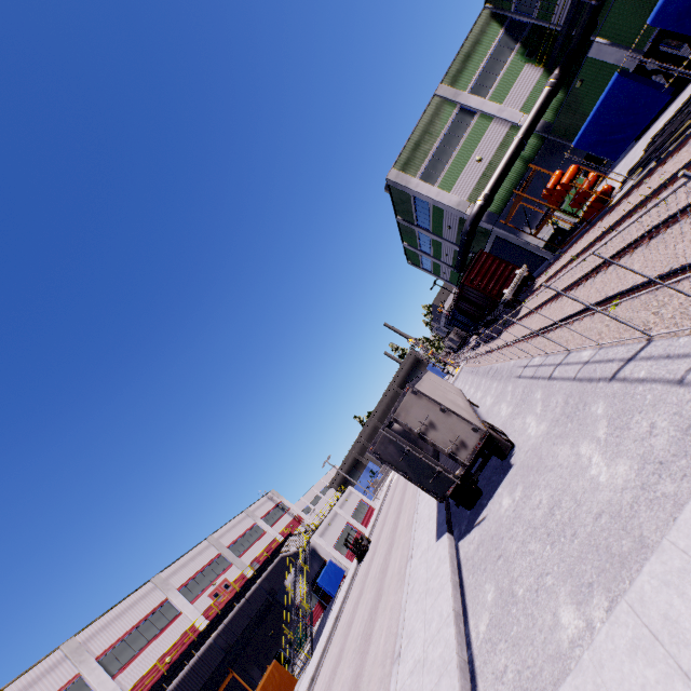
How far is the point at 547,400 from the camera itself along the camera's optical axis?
10789 mm

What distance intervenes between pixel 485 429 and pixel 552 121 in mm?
28538

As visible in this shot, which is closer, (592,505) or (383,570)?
(592,505)

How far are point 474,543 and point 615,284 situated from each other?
8467mm

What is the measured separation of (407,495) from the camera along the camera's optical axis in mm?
27984

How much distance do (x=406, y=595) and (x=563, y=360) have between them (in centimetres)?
923

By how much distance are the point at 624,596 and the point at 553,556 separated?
2724mm

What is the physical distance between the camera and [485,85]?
2870 centimetres

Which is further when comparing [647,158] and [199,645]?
[199,645]

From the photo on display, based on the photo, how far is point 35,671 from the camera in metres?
22.5

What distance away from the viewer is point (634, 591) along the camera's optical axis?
379 centimetres

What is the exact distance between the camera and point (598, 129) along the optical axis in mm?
14211

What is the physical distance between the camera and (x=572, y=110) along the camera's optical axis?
24.1 metres

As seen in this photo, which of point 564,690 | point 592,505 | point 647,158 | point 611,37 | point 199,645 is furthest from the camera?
point 199,645

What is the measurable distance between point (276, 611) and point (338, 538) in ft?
30.3

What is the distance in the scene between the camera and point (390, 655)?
34.7ft

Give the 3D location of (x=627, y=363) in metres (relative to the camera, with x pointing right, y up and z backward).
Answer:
(5.75, -0.36, -7.04)

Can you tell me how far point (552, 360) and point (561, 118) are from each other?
23153mm

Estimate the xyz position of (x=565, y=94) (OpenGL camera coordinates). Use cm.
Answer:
(1717, 1962, -2700)

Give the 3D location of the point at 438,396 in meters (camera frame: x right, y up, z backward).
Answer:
(3.42, -1.88, -12.64)

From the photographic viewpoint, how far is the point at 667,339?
244 inches

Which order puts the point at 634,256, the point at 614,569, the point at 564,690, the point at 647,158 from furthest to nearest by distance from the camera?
the point at 647,158 > the point at 634,256 > the point at 614,569 > the point at 564,690

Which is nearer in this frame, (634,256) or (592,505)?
(592,505)
